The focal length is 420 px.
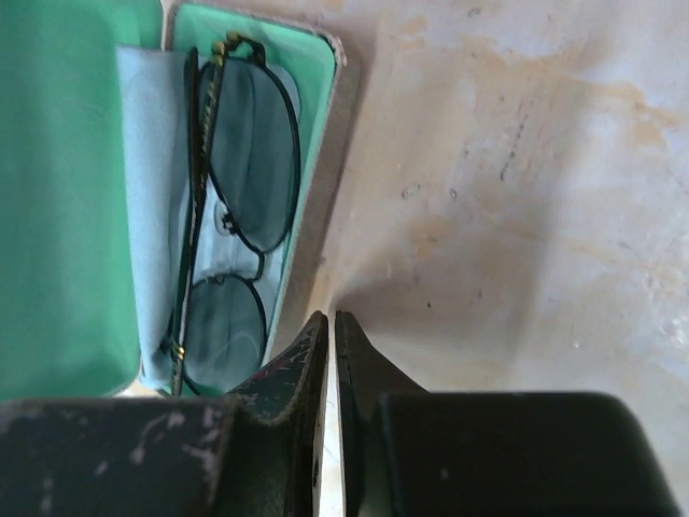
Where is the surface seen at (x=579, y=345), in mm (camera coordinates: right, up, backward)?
(66, -23, -117)

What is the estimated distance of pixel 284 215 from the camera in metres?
0.139

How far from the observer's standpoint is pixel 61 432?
3.2 cm

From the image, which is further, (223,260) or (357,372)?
(223,260)

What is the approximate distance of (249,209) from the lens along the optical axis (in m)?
0.144

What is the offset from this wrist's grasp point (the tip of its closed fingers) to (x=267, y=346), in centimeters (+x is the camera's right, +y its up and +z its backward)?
(-2.5, -1.1, -0.7)

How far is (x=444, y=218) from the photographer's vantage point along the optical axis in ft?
0.414

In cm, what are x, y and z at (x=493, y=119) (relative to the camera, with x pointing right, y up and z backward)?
(4.0, 3.8, -11.3)

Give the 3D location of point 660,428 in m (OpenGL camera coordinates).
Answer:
(0.086, -0.045, -0.113)

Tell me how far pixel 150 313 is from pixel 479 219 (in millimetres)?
121

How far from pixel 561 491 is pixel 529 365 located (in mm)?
105

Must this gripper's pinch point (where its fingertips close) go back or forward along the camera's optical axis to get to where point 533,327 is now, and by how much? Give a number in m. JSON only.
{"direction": "back", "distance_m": 0.027}

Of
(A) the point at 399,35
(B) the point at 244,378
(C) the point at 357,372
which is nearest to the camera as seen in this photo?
(C) the point at 357,372

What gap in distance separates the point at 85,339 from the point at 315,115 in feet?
0.401

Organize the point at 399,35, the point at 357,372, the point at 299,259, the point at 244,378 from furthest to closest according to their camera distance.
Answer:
the point at 244,378 > the point at 299,259 > the point at 399,35 > the point at 357,372

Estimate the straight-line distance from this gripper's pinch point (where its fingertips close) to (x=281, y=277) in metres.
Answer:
0.024

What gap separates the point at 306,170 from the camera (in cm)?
13.1

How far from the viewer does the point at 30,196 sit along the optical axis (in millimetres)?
130

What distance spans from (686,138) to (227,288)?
0.460 ft

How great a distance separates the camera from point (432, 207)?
12.7cm

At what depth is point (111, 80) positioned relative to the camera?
5.31 inches

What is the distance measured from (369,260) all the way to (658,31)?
3.68 inches

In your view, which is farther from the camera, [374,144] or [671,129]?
[374,144]

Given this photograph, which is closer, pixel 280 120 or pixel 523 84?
pixel 523 84

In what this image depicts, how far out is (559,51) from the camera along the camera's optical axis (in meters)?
0.102

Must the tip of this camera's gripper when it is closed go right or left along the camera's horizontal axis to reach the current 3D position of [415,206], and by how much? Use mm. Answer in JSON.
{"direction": "right", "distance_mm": 25}

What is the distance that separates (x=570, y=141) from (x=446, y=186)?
1.32 inches
